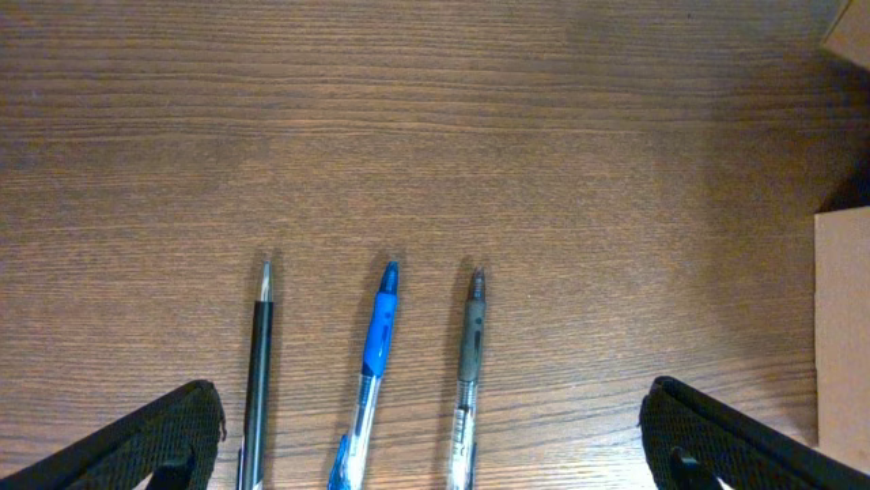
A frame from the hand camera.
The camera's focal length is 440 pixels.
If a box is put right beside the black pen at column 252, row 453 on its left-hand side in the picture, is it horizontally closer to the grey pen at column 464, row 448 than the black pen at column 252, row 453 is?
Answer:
No
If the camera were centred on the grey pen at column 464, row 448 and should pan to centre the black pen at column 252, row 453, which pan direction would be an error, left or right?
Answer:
Right
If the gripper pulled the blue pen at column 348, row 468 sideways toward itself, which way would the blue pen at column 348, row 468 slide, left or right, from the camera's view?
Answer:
Right
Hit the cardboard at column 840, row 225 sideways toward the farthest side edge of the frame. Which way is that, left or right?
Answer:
Left
